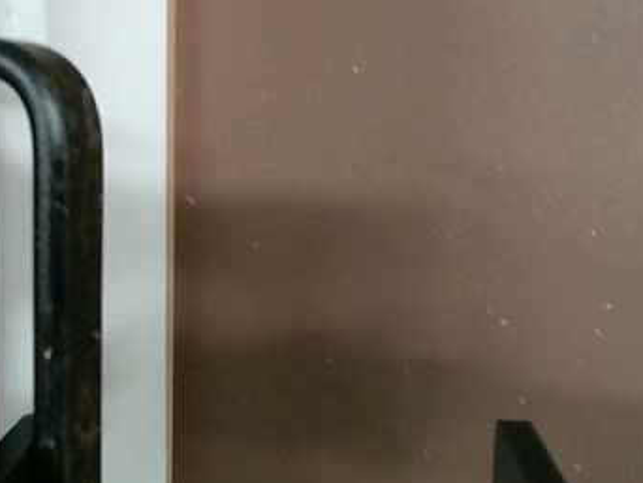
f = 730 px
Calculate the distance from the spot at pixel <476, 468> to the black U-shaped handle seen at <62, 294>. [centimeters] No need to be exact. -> 20
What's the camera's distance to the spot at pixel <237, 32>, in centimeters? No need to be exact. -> 27
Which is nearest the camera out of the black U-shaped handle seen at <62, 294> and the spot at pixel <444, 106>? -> black U-shaped handle seen at <62, 294>
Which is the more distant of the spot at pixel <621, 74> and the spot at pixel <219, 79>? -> spot at pixel <219, 79>
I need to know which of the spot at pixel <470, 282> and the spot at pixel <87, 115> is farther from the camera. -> spot at pixel <470, 282>
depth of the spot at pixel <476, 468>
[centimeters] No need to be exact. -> 27
